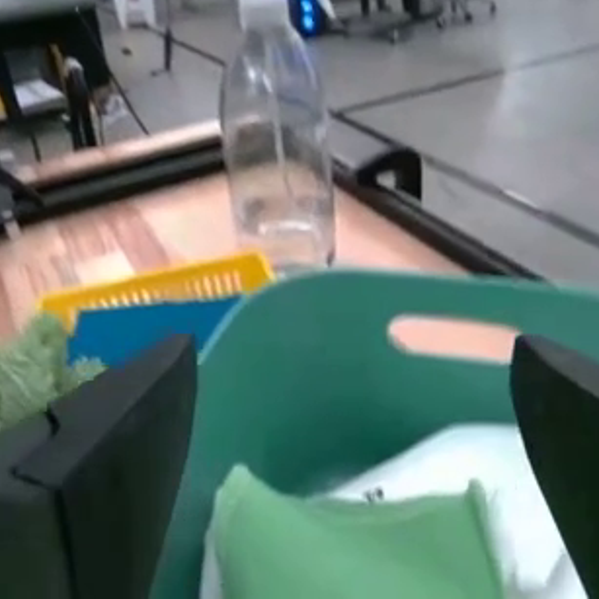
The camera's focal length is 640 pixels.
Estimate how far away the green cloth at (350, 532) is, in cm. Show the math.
Actual size ≈ 9.6 cm
Edge pixels: (211, 532), (488, 532)
Size in the image = 488 - 211 = 277 px
Depth = focal length · actual size / size in the image = 640 · 9.6 / 277 = 22.2 cm
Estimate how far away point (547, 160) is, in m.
2.83
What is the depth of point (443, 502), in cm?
23.2
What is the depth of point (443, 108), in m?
3.50
